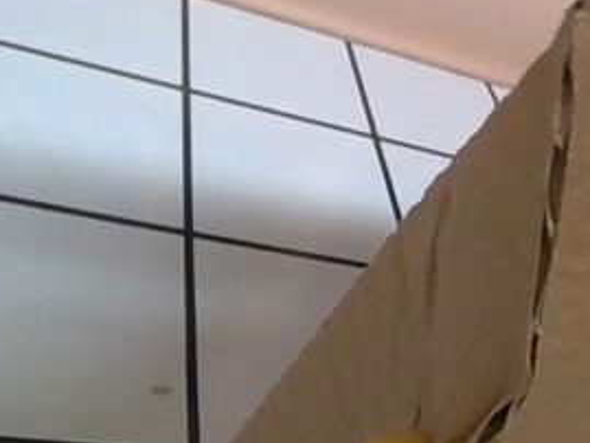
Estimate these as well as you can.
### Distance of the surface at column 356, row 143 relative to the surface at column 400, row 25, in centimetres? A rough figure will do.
15 cm

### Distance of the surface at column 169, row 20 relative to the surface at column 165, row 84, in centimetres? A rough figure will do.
6 cm

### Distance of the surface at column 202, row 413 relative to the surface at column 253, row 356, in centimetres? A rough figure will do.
3 cm

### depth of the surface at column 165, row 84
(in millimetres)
418 mm

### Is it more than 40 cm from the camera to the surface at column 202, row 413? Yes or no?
No

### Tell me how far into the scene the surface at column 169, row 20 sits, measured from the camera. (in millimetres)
463 mm

